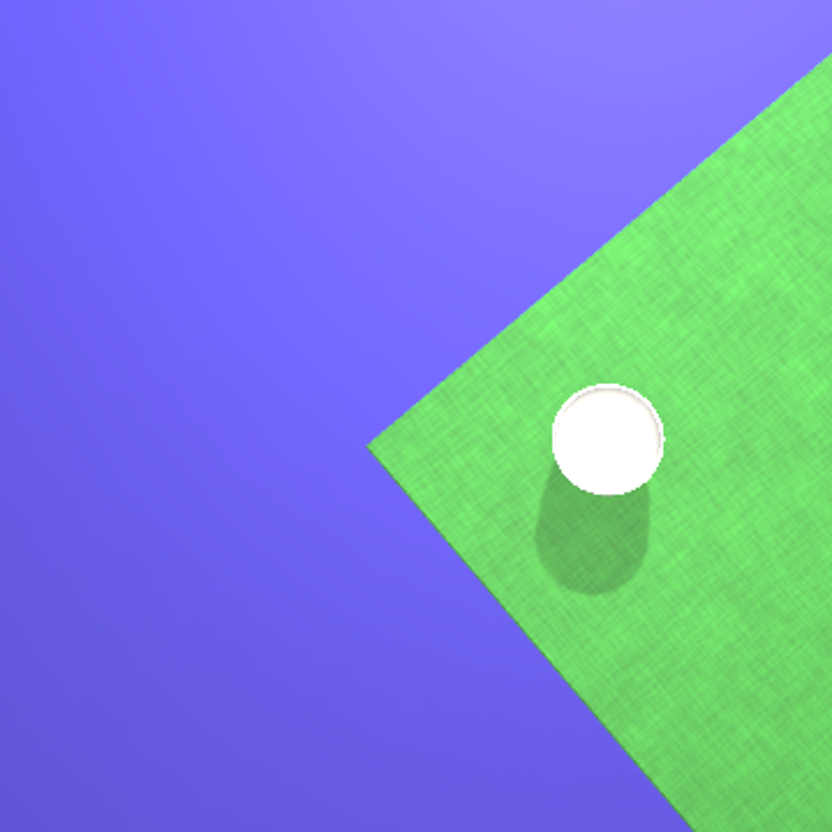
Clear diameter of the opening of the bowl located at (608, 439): 99 mm
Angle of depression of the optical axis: 80°
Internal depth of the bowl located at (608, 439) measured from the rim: 44 mm
